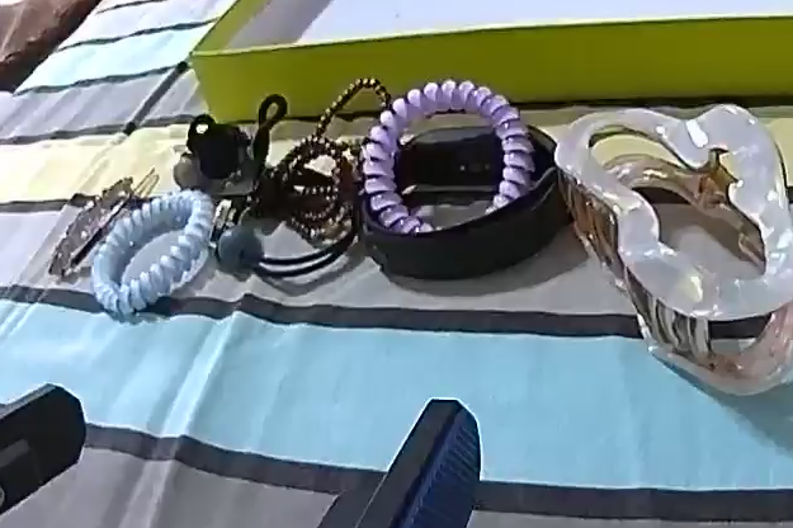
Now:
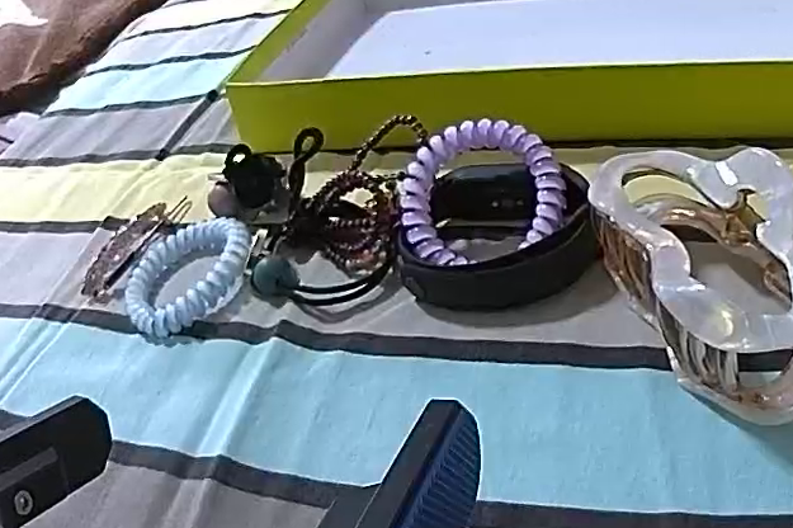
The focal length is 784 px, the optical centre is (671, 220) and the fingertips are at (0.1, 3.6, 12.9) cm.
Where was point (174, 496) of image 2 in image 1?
[138, 479]
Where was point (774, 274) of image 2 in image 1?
[748, 237]
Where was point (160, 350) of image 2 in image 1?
[125, 328]
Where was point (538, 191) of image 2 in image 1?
[505, 153]
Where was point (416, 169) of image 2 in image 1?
[380, 134]
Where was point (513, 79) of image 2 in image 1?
[484, 39]
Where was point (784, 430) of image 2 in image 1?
[760, 400]
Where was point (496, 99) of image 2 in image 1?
[465, 61]
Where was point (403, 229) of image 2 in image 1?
[367, 196]
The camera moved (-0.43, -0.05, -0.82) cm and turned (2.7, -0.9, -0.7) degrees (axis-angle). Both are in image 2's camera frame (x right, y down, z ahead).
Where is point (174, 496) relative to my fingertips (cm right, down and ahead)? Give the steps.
Match in image 1: (138, 479)
Lens distortion: too large to triangulate
Depth by eye ≈ 17.0 cm
Right of the camera ≈ -13.4 cm
Down from the camera ≈ 7.4 cm
Offset = (right, down, depth) - fingertips = (-13.4, 7.4, 17.0) - (0.1, 3.6, 12.9) = (-13.5, 3.8, 4.1) cm
Is that point where the fingertips would close? no
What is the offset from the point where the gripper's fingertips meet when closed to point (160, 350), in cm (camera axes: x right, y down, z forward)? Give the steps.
Match in image 1: (125, 328)
Lens distortion: too large to triangulate
Depth by eye ≈ 21.3 cm
Right of the camera ≈ -16.7 cm
Down from the camera ≈ 4.2 cm
Offset = (right, down, depth) - fingertips = (-16.7, 4.2, 21.3) - (0.1, 3.6, 12.9) = (-16.8, 0.6, 8.4) cm
Is that point where the fingertips would close? no
